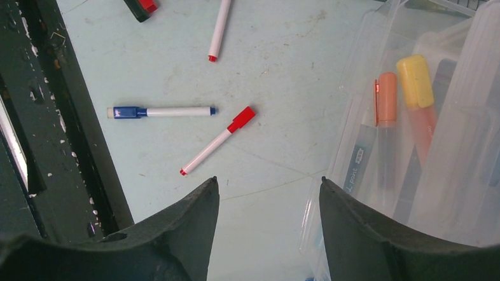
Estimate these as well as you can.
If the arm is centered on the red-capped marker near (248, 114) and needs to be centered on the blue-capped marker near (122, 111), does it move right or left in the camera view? left
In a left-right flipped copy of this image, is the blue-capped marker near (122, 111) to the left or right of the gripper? right
